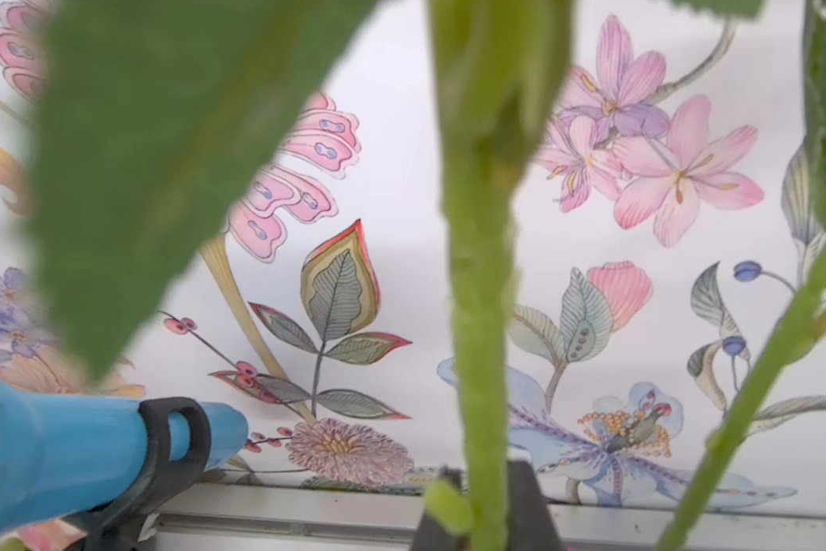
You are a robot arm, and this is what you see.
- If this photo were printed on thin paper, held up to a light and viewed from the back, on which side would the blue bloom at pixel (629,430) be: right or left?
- Left
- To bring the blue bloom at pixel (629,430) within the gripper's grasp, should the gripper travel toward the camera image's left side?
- No
